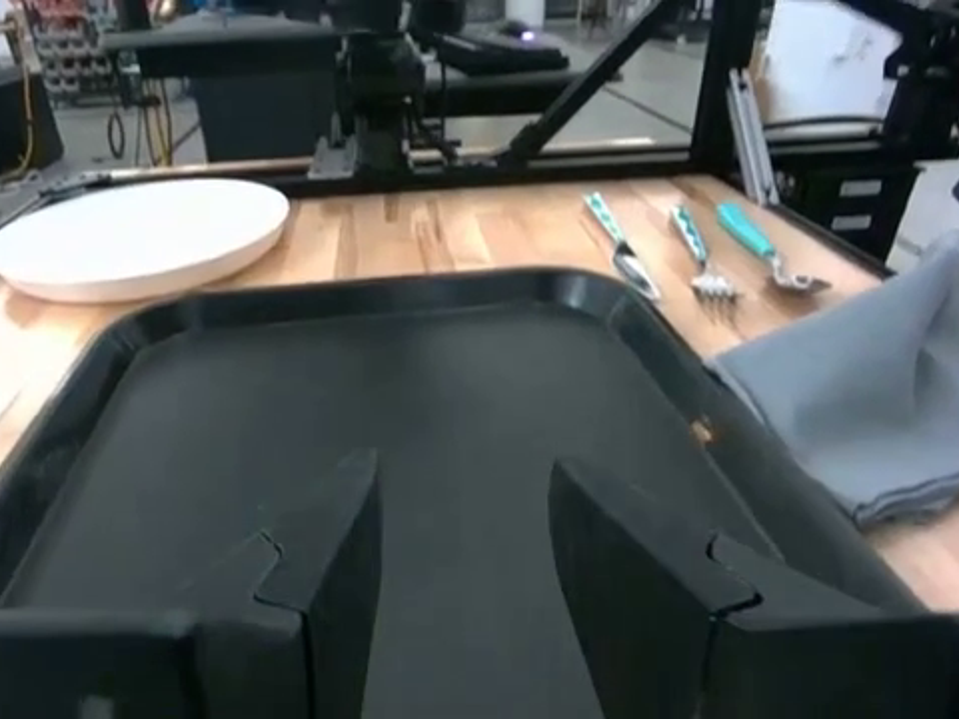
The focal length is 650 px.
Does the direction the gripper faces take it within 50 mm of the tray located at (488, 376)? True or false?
false
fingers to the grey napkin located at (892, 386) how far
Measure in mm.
about 301 mm
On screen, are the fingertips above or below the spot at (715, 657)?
above
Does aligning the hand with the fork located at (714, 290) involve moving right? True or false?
true
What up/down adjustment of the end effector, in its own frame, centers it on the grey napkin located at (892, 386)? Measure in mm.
60 mm down
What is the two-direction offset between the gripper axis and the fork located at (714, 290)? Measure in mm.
212 mm right, 53 mm down
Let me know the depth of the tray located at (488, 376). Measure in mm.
about 377 mm
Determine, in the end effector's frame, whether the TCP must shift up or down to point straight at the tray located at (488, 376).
down
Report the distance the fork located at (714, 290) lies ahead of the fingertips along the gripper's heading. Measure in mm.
about 365 mm
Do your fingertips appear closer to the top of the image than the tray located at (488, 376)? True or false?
false
